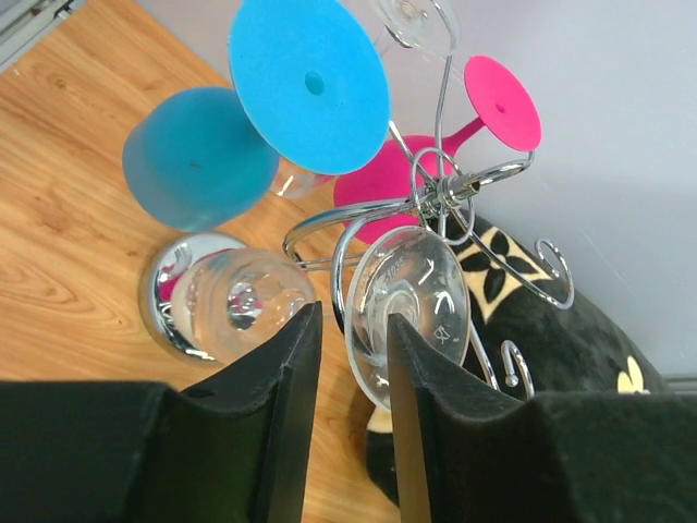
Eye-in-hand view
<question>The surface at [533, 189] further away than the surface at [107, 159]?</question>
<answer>yes</answer>
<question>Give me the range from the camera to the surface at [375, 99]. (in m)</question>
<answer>0.18</answer>
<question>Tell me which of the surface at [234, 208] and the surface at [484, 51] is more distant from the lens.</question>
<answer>surface at [484, 51]</answer>
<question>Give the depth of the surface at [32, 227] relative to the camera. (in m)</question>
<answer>0.38</answer>
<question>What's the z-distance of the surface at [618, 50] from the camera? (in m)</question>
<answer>0.41</answer>
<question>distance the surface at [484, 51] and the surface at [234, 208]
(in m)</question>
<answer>0.34</answer>
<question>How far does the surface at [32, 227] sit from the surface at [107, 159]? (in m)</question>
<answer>0.10</answer>
